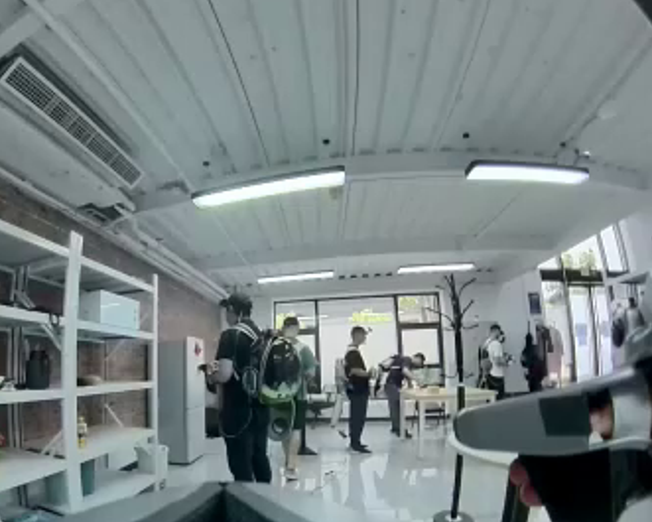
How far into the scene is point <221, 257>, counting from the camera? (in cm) approx. 428cm
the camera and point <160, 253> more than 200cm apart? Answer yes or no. yes
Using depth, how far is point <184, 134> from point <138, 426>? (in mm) approx. 2826mm
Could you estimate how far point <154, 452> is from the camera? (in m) approx. 1.71m
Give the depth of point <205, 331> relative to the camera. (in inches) approx. 190in
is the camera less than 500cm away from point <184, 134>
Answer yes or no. yes
